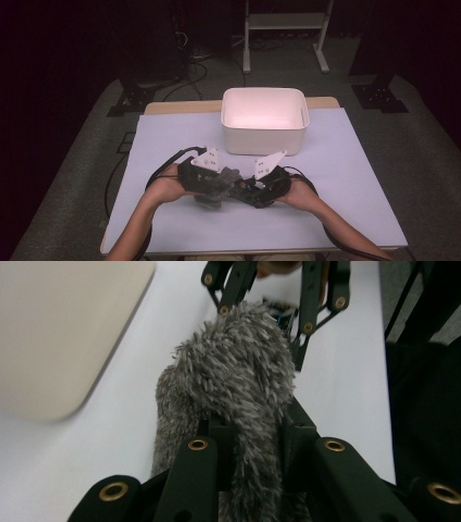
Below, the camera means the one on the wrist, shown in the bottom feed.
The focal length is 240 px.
Question: Can you tell if the spot at pixel (x=422, y=282) is closer to the camera than the grey fuzzy plush @ (x=239, y=370)? Answer yes or no.
Answer: No

Question: Depth-wise, the spot at pixel (x=249, y=352) or the spot at pixel (x=50, y=441): which comes first?
Answer: spot at pixel (x=249, y=352)

Question: how far away is the grey fuzzy plush @ (x=239, y=370) from the spot at pixel (x=245, y=477)
I need it in metres. Digits only.
Answer: 0.039

Question: How far off is the spot at pixel (x=228, y=382) from whoever took this picture (metres)? Digits only.
Answer: 0.088

Question: What distance is the spot at pixel (x=122, y=347) from the camera at (metres)? Digits only.
Answer: 0.271

Question: I'd like the distance from the camera to the spot at pixel (x=41, y=412). I need it in metres. Digits only.
Answer: 0.203

